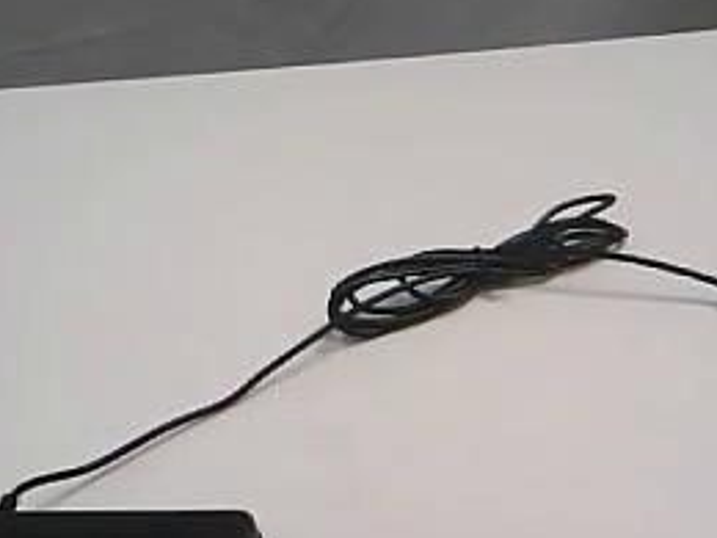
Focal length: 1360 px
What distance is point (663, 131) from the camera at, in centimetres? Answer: ~58.1 centimetres
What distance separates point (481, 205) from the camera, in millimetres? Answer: ~549 millimetres
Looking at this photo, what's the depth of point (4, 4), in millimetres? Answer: ~1136 millimetres
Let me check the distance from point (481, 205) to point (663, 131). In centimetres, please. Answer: ~9.3 centimetres
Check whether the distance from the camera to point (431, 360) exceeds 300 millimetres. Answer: yes
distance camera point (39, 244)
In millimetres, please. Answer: ~578 millimetres
